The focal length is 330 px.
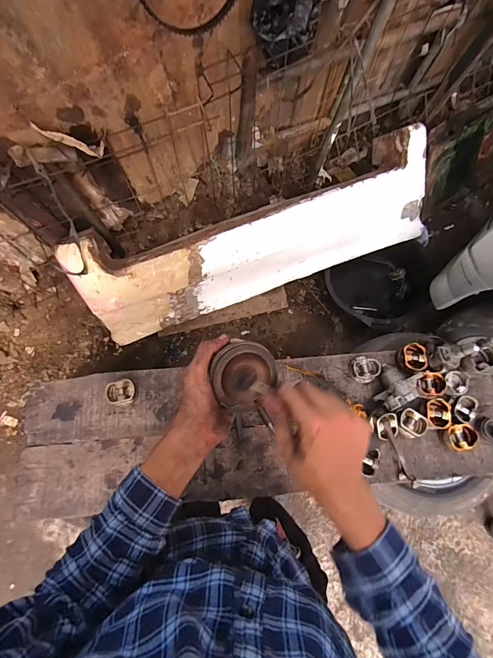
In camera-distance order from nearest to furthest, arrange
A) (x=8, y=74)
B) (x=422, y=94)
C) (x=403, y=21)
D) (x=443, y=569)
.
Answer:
(x=8, y=74) < (x=403, y=21) < (x=443, y=569) < (x=422, y=94)

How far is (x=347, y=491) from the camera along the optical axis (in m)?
0.32

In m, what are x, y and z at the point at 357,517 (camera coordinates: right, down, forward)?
(0.105, 0.178, 0.314)

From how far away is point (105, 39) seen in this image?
0.67 metres

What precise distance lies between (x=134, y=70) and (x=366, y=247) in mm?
994

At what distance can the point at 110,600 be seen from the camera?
328 millimetres

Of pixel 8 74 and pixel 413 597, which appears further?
pixel 8 74

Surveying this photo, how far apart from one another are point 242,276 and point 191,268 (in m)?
0.20

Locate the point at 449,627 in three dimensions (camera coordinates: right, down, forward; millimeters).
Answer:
(184, 271, 302)

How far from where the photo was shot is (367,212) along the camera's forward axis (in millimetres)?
1267

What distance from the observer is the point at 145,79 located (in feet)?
2.54

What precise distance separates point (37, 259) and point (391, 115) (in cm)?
162.0

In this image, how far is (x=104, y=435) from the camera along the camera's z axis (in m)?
0.83

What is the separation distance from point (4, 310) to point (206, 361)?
1311 millimetres

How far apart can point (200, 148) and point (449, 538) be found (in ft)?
5.54

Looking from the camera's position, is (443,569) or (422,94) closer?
(443,569)

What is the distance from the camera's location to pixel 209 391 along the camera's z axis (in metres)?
0.33

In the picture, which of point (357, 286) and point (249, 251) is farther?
point (357, 286)

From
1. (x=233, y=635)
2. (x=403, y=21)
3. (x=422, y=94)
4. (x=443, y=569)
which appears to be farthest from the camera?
(x=422, y=94)

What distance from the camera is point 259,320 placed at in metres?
1.45

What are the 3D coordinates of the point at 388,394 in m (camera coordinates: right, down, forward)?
(0.360, 0.165, 0.839)

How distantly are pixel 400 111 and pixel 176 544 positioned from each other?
1825 mm

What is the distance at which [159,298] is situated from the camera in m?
1.22
